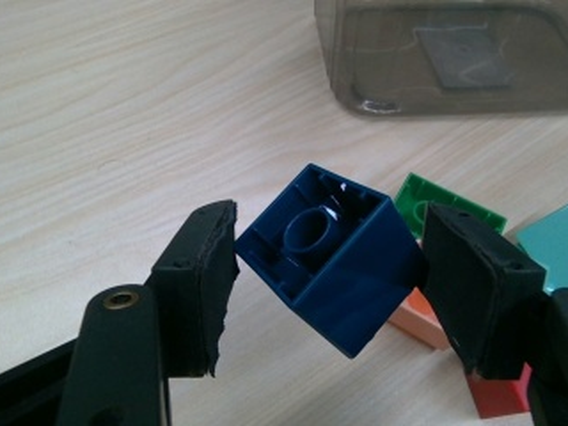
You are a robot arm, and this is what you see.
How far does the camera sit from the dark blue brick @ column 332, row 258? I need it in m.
0.085 m.
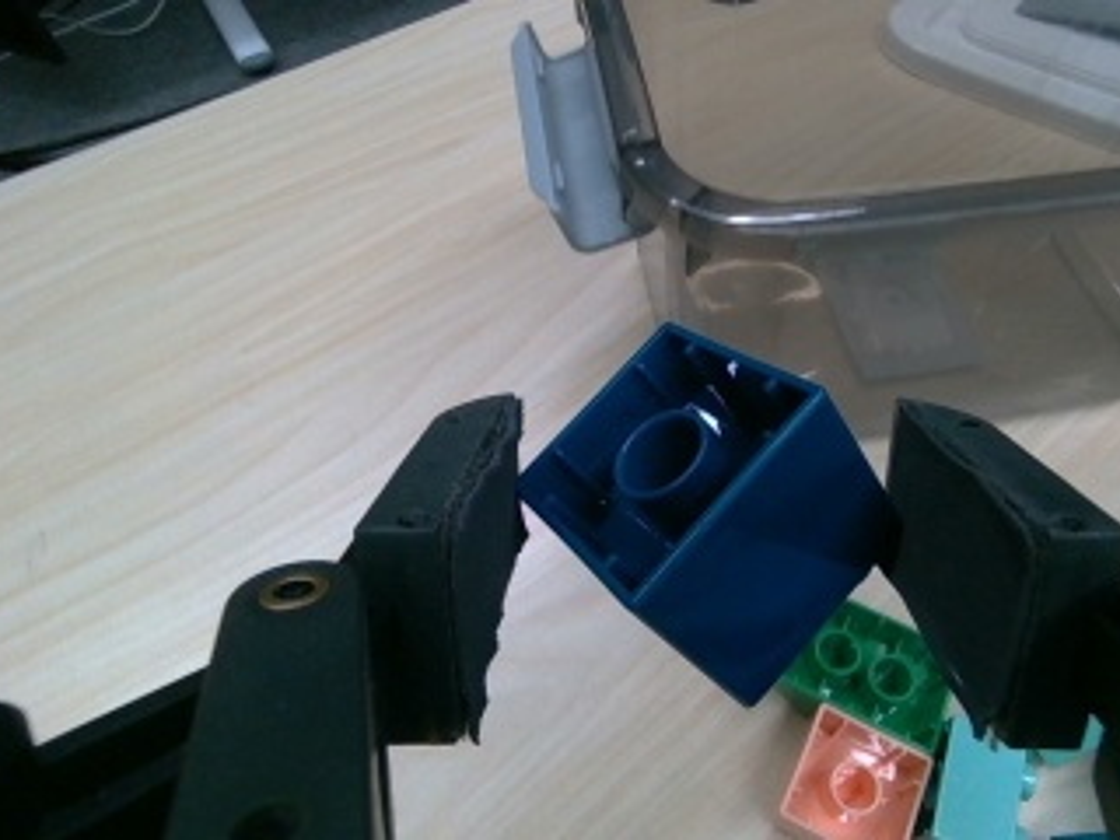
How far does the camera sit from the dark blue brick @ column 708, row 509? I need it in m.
0.086 m.
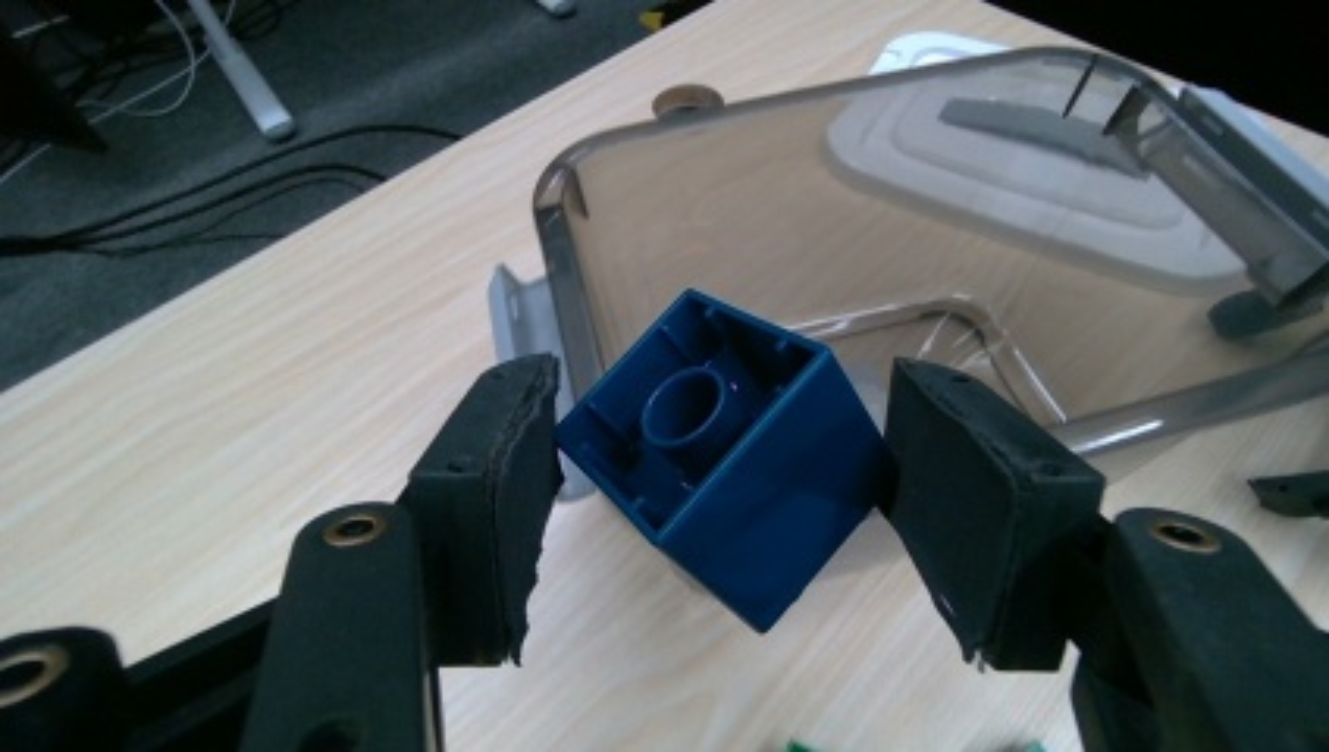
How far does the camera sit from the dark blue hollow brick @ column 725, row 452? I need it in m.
0.093 m.
